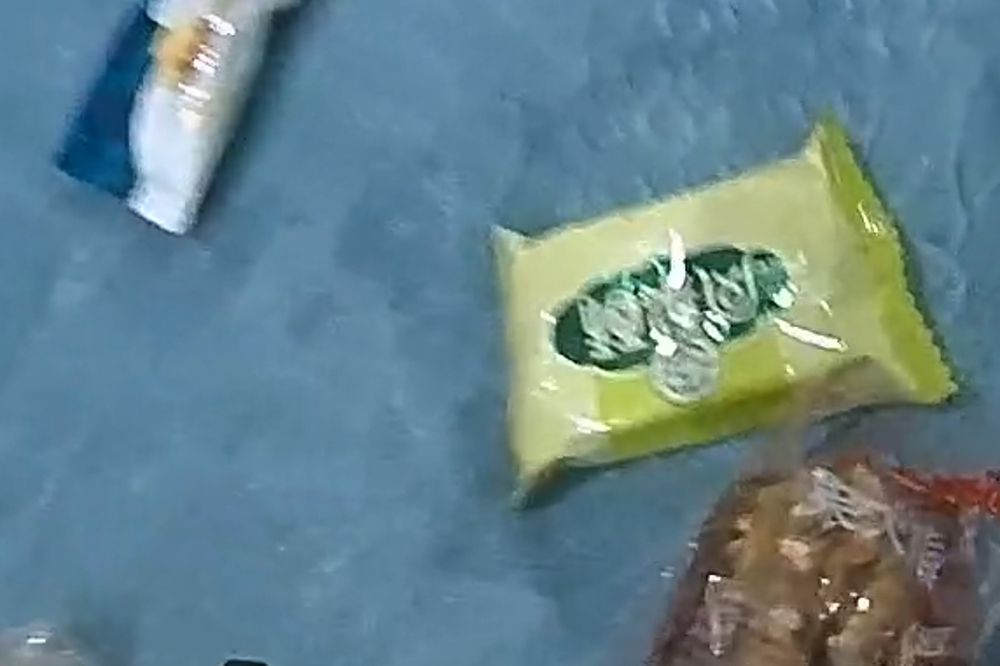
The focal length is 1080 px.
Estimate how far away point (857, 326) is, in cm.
15.9
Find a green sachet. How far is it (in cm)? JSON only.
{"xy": [752, 301], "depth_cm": 16.2}
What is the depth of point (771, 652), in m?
0.14
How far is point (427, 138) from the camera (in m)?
0.20
